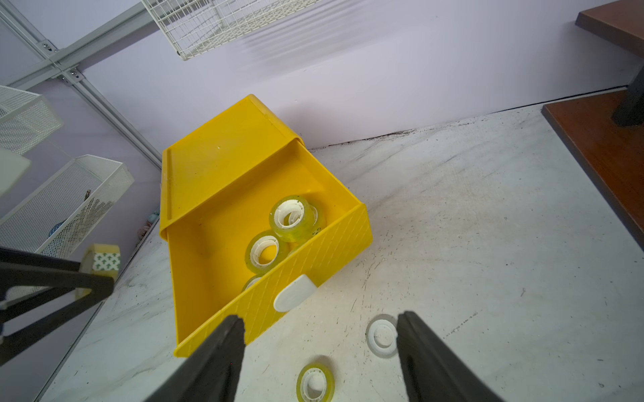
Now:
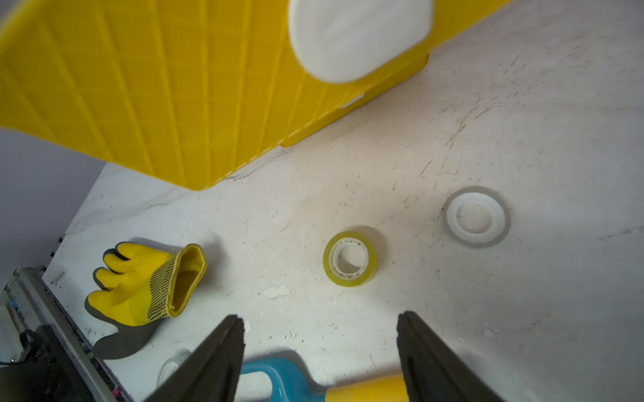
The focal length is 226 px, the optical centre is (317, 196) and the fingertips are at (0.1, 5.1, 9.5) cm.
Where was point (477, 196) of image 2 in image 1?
[382, 322]
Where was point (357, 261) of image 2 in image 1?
[320, 386]
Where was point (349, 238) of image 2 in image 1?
[312, 368]
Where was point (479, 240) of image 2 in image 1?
[388, 352]
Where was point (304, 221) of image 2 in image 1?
[280, 361]
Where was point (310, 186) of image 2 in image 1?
[282, 329]
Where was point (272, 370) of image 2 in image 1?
out of view
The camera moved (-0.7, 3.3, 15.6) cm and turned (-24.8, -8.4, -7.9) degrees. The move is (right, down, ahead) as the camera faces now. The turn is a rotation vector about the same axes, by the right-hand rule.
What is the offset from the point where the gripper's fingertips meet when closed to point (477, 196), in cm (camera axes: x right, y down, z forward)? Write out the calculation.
In image 1: (382, 322)
Lens distortion: small
With the camera's turn undone = (382, 322) rotated by (24.8, 8.4, 7.9) degrees = (398, 225)
Shift in x = 398 - 477 = -79 px
Pixels from centre = 398 - 317 = 81 px
Depth = (focal length · move right - pixels from centre · move ahead) / shift = (226 · (-0.7) - 81 · 15.6) / (-79) = (-158.2 - 1263.6) / (-79) = -1421.8 / (-79) = 18.0 cm
Right of the camera = (x - centre x) · depth / focal length = (477 - 317) · 18.0 / 226 = 12.7 cm
Down from the camera = (y - centre y) · depth / focal length = (196 - 196) · 18.0 / 226 = 0.0 cm
From the fingertips = (right, down, depth) - fingertips = (12.7, 0.0, 18.0) - (0.1, 5.1, 9.5) = (12.6, -5.1, 8.5) cm
Between the fingers? no
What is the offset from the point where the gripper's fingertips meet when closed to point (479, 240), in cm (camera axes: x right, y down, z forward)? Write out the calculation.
In image 1: (388, 352)
Lens distortion: small
With the camera's turn undone = (388, 352) rotated by (24.8, 8.4, 7.9) degrees = (397, 248)
Shift in x = 397 - 479 = -82 px
Pixels from centre = 397 - 317 = 80 px
Depth = (focal length · move right - pixels from centre · move ahead) / shift = (226 · (-0.7) - 80 · 15.6) / (-82) = (-158.2 - 1248) / (-82) = -1406.2 / (-82) = 17.1 cm
Right of the camera ≈ 12.2 cm
Down from the camera ≈ 3.2 cm
From the fingertips = (right, down, depth) - fingertips = (12.2, 3.2, 17.1) - (0.1, 5.1, 9.5) = (12.1, -1.9, 7.6) cm
Between the fingers? no
